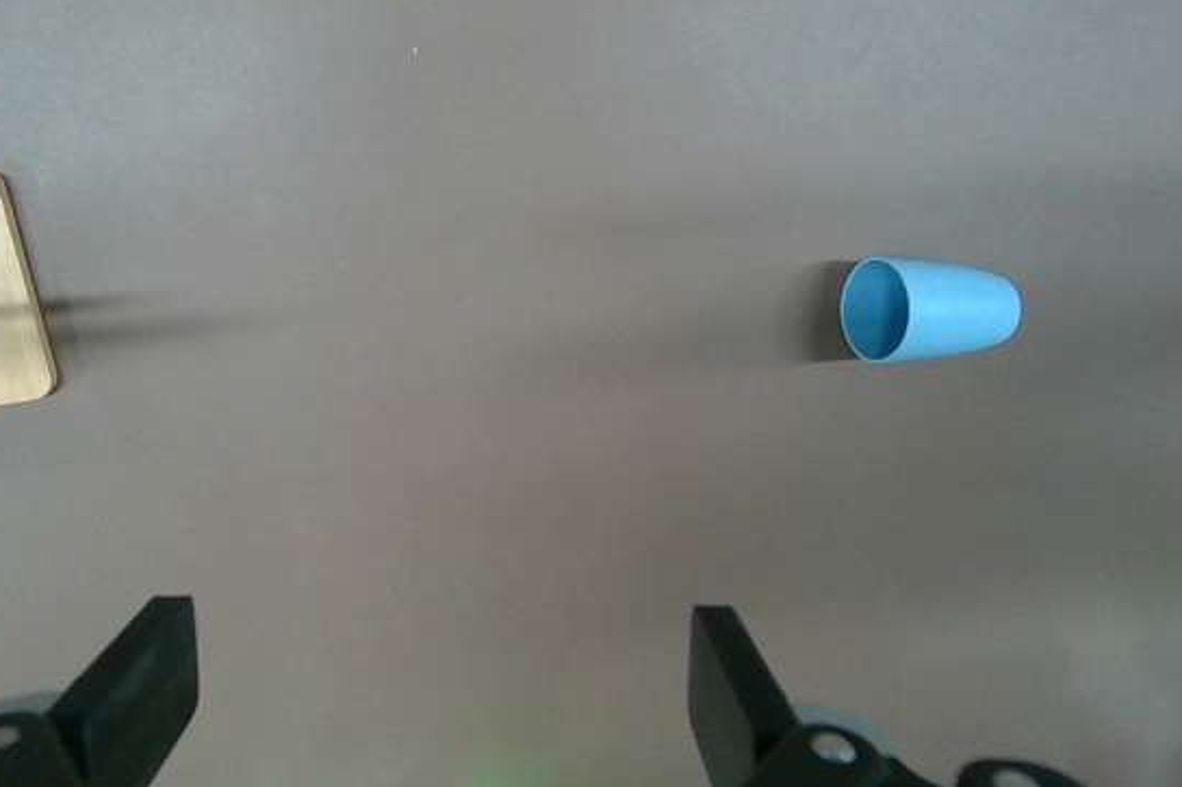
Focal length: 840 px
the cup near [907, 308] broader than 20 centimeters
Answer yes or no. No.
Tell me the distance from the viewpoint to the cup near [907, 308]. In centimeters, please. Approximately 60.7 centimeters.
